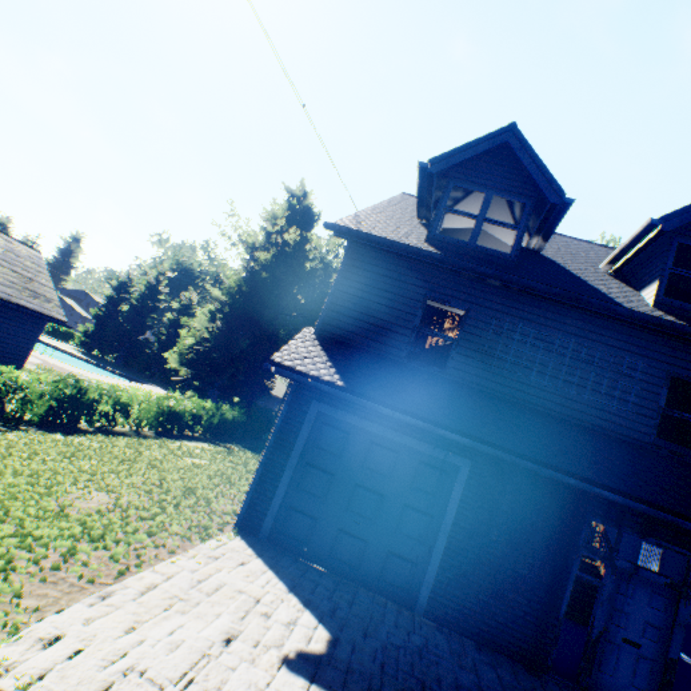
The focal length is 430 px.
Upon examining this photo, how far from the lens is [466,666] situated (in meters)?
6.74

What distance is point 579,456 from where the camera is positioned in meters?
7.47

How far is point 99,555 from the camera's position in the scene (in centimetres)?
594

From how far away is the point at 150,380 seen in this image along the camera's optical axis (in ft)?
162

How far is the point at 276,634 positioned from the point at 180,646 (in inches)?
54.4

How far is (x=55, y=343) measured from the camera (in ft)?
163

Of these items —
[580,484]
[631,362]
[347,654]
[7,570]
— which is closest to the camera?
[7,570]

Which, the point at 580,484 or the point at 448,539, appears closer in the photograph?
the point at 580,484

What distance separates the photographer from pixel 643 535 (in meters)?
7.77

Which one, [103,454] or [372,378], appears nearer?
[372,378]

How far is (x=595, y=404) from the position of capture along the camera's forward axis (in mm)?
8406

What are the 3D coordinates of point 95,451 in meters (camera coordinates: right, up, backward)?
(-6.93, -2.93, -12.05)

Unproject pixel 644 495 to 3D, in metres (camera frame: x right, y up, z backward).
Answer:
(4.89, -2.44, -6.90)

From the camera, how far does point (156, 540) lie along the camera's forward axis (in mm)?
7066

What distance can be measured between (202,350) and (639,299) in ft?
121

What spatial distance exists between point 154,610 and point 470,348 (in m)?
6.98

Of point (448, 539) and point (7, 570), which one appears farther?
point (448, 539)

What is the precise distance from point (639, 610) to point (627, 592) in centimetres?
31

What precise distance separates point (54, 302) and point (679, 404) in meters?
22.2

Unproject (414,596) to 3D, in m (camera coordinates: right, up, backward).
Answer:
(1.32, -4.79, -8.20)

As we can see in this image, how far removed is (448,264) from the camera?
917 centimetres

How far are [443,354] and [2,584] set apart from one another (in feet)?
32.3

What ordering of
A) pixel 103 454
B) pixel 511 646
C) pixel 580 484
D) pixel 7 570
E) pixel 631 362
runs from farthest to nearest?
pixel 103 454
pixel 631 362
pixel 511 646
pixel 580 484
pixel 7 570
